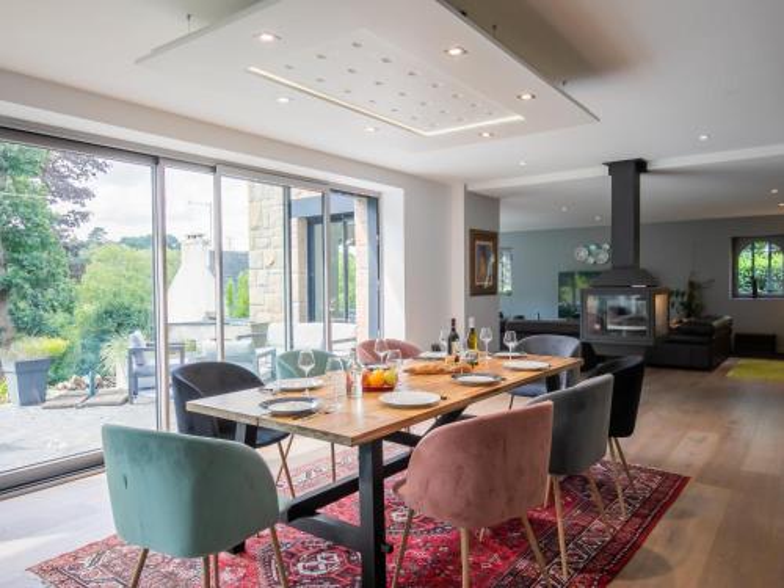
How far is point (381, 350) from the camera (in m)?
3.715
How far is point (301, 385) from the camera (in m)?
2.748
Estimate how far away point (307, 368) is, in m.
2.605
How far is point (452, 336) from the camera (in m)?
3.686
